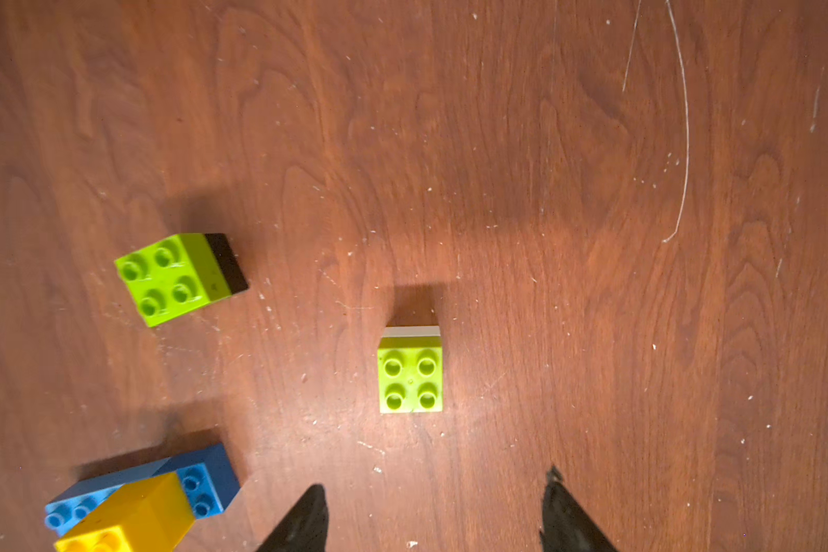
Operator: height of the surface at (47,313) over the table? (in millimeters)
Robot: 0 mm
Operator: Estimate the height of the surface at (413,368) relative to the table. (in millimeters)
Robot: 50 mm
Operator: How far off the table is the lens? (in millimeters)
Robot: 224 mm
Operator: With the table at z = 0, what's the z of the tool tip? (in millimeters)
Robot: 137 mm
